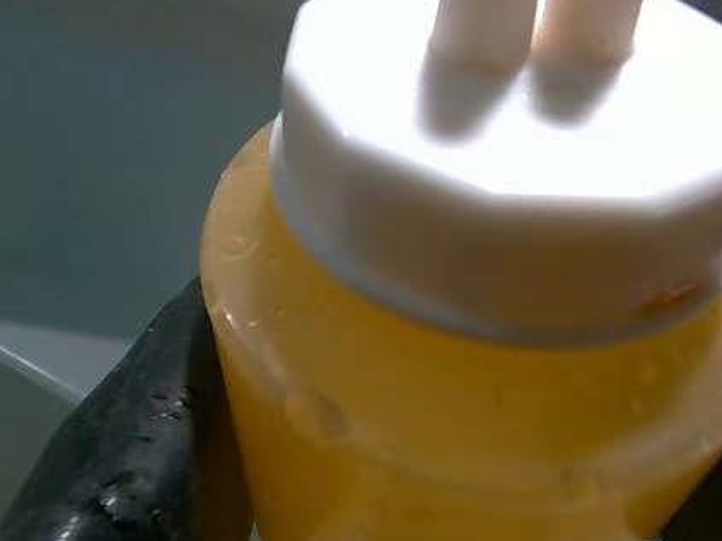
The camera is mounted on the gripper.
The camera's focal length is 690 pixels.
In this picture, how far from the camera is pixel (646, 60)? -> roughly 0.059 m
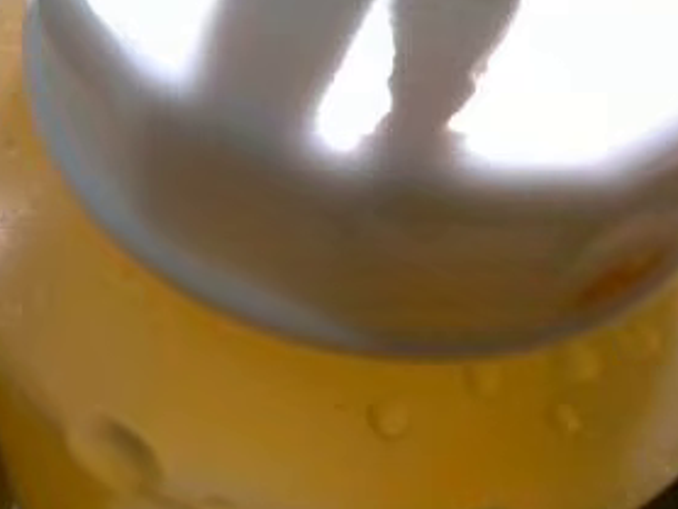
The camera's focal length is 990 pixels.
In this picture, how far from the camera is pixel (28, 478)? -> roughly 0.069 m
